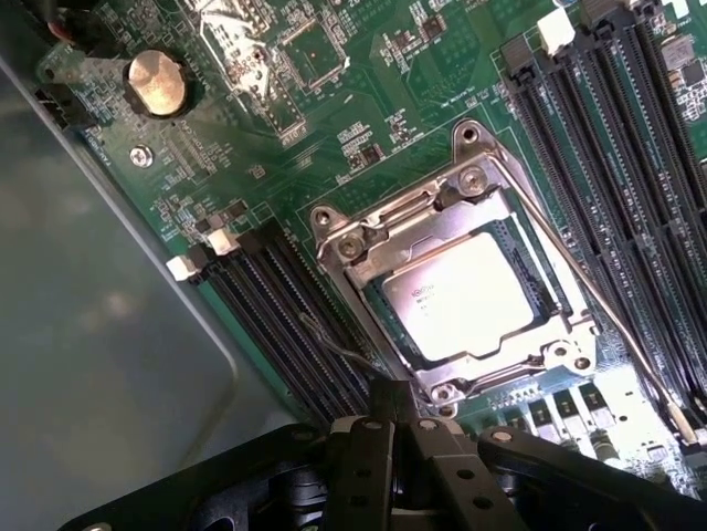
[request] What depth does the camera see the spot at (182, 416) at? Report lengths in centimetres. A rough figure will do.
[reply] 15
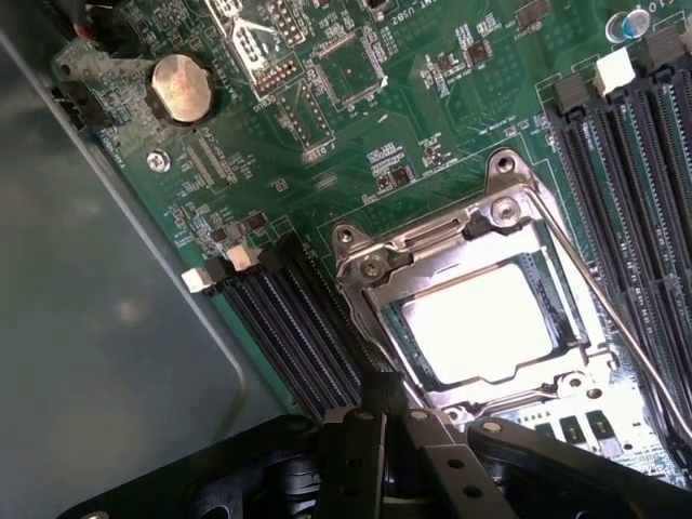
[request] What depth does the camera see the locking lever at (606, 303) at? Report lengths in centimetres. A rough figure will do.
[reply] 12
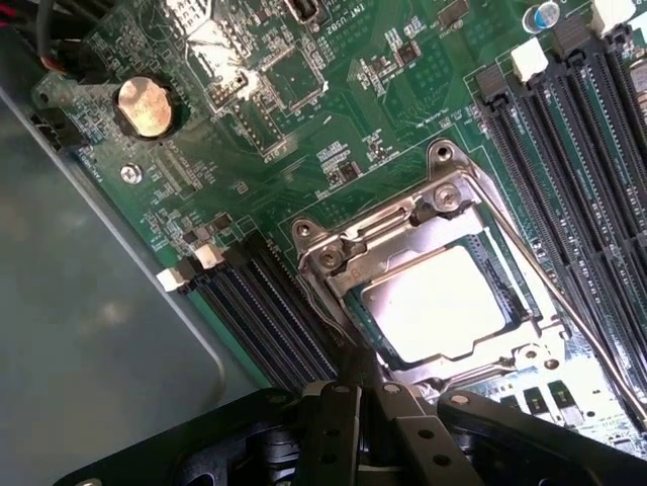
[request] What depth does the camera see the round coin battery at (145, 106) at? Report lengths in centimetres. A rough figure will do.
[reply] 14
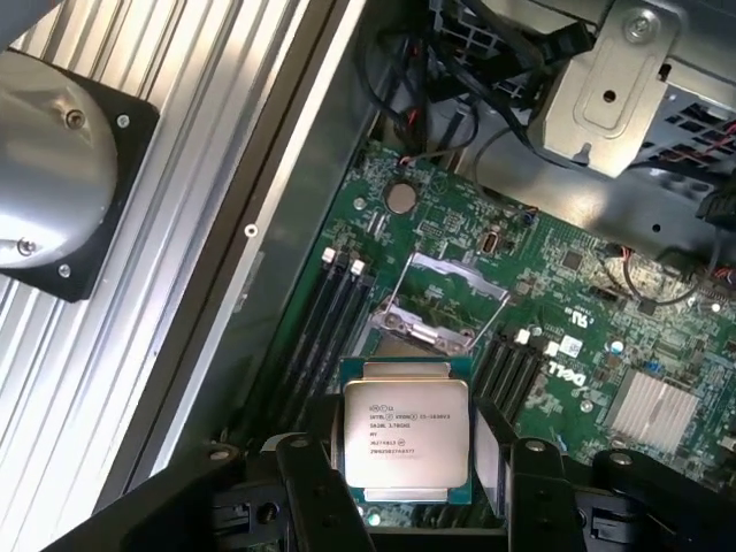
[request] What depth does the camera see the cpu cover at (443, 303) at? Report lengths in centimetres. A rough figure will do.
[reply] 31
